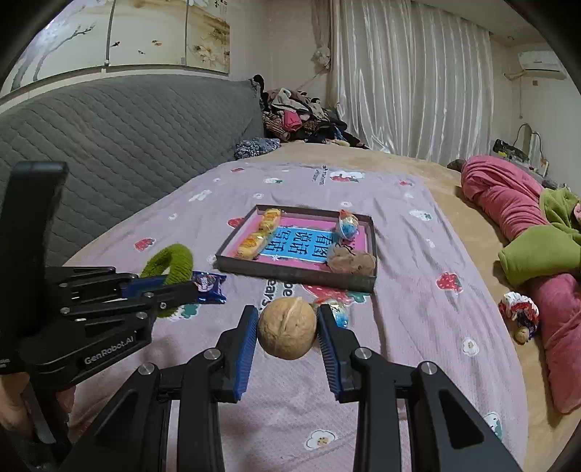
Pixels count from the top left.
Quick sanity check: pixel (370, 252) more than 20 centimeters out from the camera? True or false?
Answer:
True
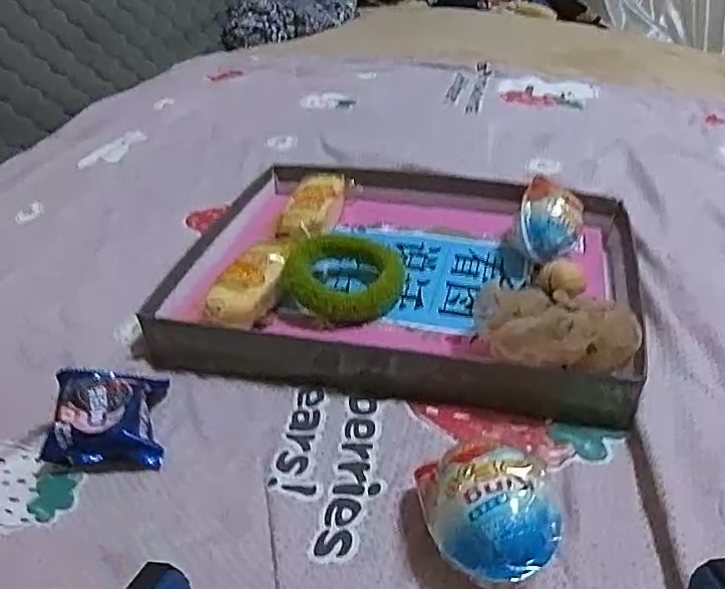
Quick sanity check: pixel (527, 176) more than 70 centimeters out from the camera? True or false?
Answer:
False
